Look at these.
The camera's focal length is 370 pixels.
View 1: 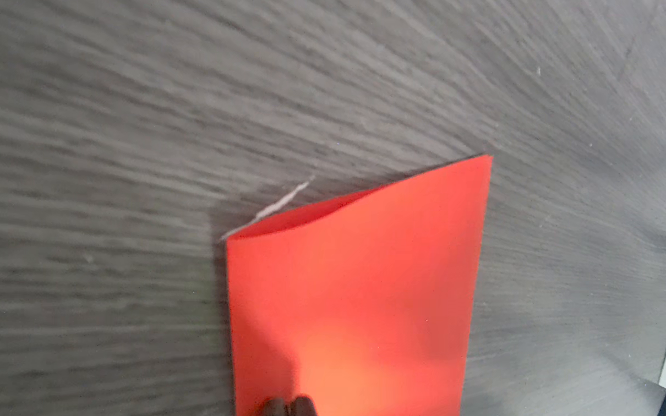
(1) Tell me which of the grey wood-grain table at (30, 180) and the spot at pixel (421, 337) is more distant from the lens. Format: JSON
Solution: {"estimate": "spot at pixel (421, 337)"}
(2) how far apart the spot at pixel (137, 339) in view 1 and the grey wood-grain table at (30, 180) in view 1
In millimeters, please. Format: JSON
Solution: {"estimate_mm": 33}
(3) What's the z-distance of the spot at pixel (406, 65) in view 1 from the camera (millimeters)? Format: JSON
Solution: {"estimate_mm": 98}
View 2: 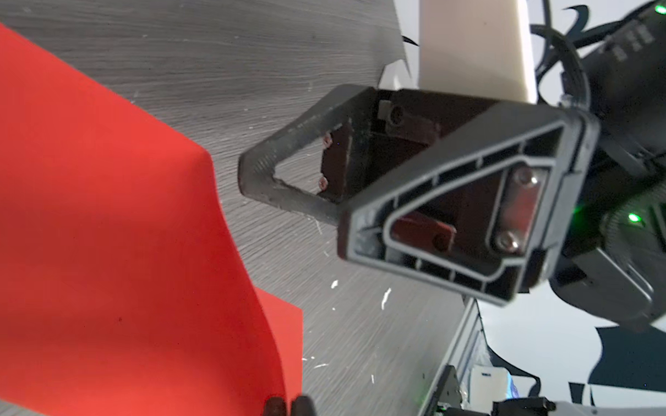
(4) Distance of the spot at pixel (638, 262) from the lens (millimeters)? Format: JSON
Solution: {"estimate_mm": 212}
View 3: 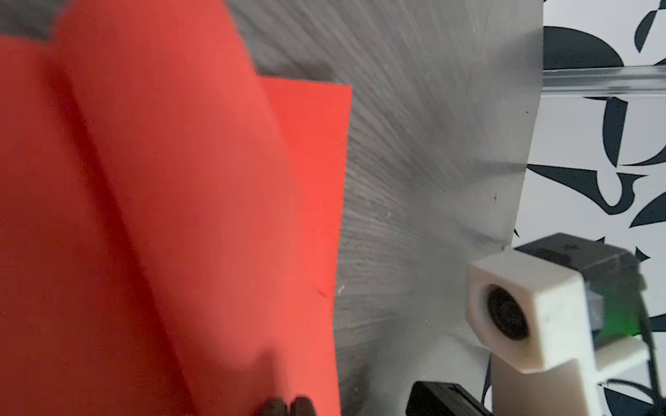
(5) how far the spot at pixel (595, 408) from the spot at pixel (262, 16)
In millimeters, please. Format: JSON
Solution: {"estimate_mm": 151}
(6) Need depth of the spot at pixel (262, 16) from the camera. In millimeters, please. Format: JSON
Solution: {"estimate_mm": 77}
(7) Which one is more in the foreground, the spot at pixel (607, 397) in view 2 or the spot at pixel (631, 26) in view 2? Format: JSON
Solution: {"estimate": "spot at pixel (631, 26) in view 2"}
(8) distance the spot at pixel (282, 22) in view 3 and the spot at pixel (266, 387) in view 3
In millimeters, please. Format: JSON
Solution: {"estimate_mm": 81}
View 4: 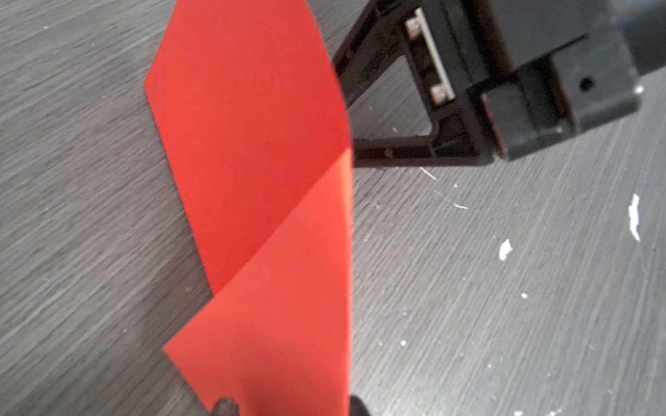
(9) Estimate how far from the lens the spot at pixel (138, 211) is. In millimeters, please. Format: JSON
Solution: {"estimate_mm": 137}
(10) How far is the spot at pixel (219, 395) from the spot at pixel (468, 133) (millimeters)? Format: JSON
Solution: {"estimate_mm": 103}
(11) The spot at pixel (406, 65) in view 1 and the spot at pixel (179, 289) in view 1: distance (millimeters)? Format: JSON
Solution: {"estimate_mm": 74}
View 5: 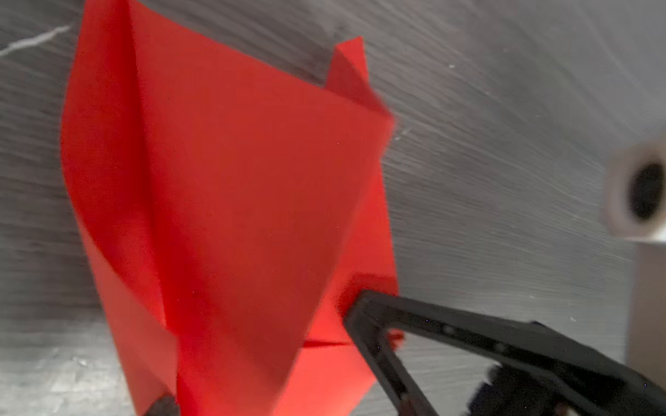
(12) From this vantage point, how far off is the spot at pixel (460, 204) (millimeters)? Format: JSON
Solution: {"estimate_mm": 210}
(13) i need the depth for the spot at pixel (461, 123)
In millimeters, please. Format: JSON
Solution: {"estimate_mm": 198}
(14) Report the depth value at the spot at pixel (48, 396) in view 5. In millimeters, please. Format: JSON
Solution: {"estimate_mm": 100}
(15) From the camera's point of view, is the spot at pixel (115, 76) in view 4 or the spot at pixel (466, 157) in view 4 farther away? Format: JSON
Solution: {"estimate": "spot at pixel (115, 76) in view 4"}
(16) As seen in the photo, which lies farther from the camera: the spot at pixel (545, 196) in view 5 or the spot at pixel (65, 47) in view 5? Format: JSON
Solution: {"estimate": "spot at pixel (545, 196) in view 5"}
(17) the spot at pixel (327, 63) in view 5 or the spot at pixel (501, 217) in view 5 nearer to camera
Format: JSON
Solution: {"estimate": "spot at pixel (327, 63) in view 5"}
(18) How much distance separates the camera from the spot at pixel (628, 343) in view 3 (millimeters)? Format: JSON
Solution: {"estimate_mm": 140}
